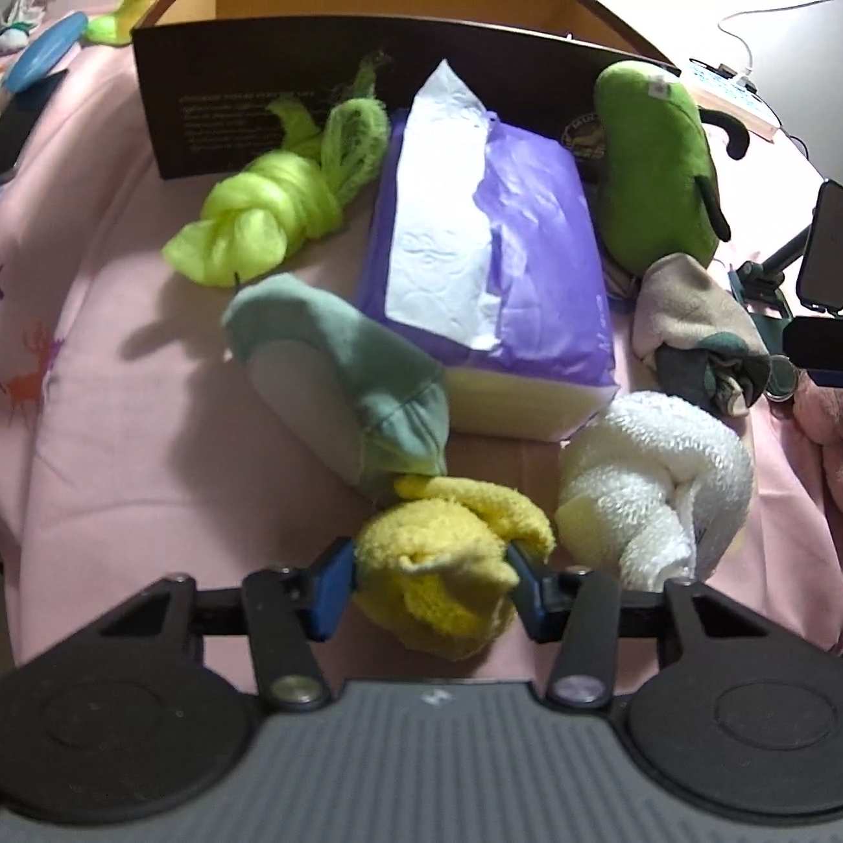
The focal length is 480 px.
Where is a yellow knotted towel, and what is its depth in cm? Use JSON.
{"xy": [433, 574], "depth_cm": 12.5}
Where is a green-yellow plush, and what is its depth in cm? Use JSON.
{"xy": [660, 197], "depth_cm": 21.7}
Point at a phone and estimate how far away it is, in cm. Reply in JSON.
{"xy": [815, 285], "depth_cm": 23.3}
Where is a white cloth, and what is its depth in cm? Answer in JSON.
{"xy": [657, 481], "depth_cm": 15.7}
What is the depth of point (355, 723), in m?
0.053
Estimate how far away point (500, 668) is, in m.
0.173
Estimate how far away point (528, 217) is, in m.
0.182
